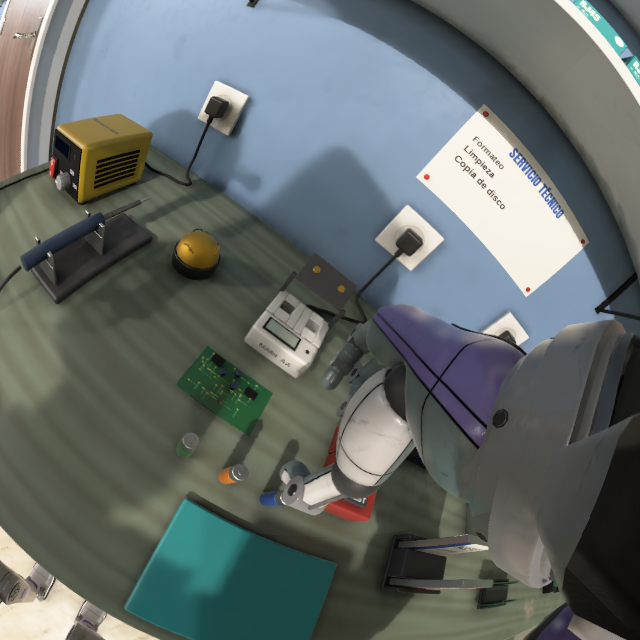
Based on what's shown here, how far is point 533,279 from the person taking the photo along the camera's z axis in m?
0.392

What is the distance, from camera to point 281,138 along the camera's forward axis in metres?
0.392

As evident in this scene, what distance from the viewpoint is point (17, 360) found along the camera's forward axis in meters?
0.143

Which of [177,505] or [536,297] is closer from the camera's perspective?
[177,505]

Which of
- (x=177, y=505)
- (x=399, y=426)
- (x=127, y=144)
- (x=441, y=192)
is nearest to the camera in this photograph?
(x=399, y=426)

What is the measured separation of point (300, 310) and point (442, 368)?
0.293m

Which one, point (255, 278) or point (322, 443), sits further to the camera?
point (255, 278)

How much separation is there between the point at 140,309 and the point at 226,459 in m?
0.183

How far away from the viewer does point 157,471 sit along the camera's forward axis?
0.183 meters

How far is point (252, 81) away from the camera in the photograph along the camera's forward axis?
33.6 cm

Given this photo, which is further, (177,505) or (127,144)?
(127,144)

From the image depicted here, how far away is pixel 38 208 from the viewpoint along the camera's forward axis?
21.8 centimetres

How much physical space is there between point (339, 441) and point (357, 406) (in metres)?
0.018

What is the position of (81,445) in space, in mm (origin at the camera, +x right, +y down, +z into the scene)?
(-201, 106, 153)

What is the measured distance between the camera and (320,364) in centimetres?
36.7

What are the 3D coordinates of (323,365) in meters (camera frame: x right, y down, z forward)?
(0.005, 0.061, 0.369)

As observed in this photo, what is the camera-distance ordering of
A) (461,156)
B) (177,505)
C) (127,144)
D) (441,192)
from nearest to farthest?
(177,505) → (127,144) → (461,156) → (441,192)

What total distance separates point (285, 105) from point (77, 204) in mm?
360

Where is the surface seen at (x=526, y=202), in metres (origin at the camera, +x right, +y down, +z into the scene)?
(0.331, -0.188, 0.327)

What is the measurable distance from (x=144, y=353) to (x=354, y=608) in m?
0.353

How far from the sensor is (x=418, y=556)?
22.4cm

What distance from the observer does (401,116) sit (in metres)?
0.321

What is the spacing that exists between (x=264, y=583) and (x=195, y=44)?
788 mm
